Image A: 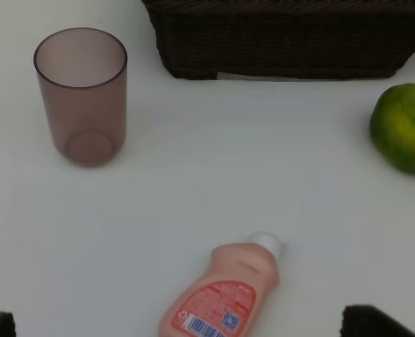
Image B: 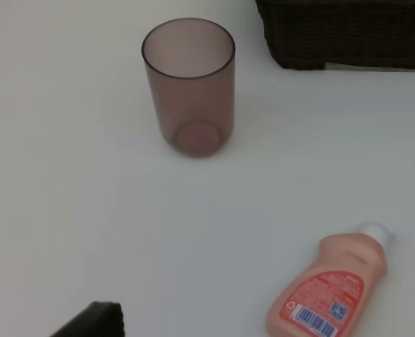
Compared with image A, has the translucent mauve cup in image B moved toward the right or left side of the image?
right

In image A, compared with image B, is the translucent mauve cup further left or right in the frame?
left

